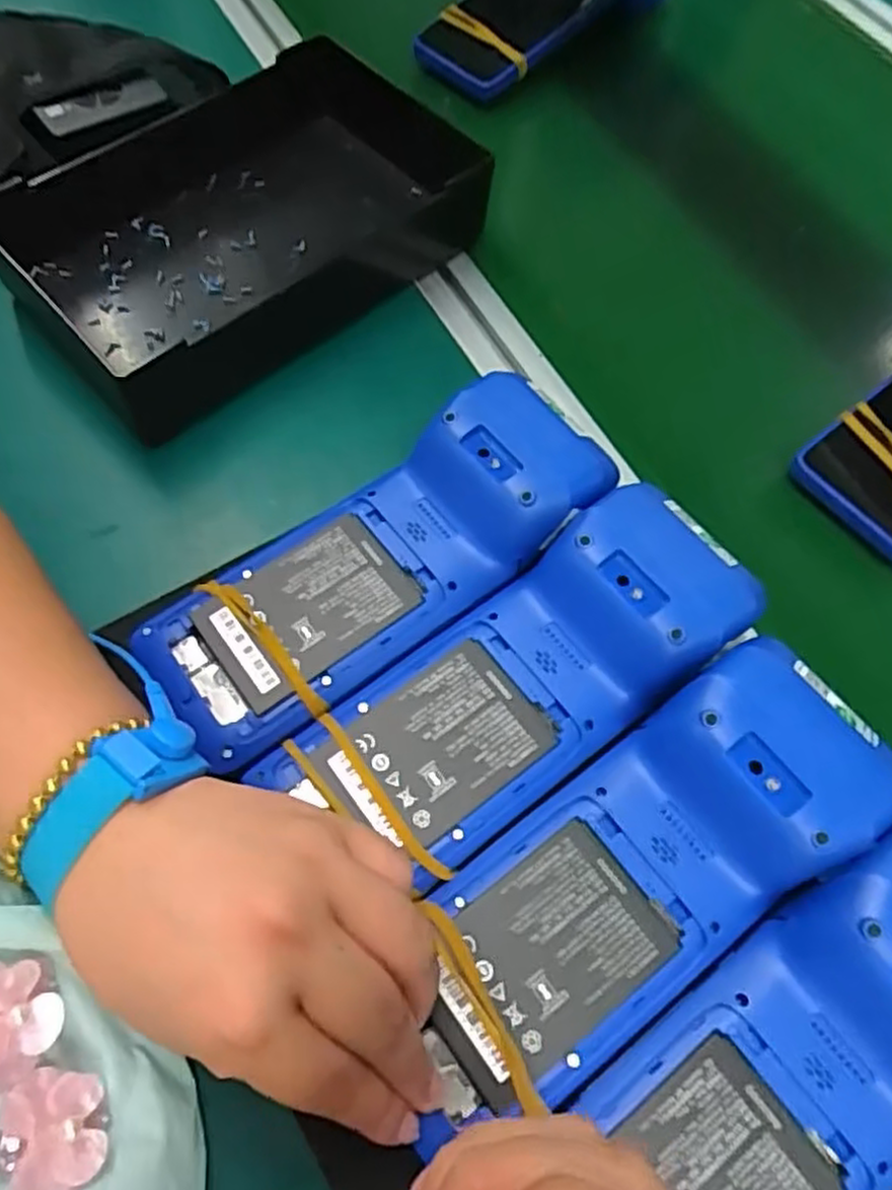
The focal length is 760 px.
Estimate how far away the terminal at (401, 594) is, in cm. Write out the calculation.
Edges: (176, 713), (570, 425)
True size ~ 22.5 cm
Size in pixels = sqrt((570 - 176)**2 + (713 - 425)**2) = 488 px
Distance = focal length * true size / size in pixels = 760 * 22.5 / 488 = 35.0 cm
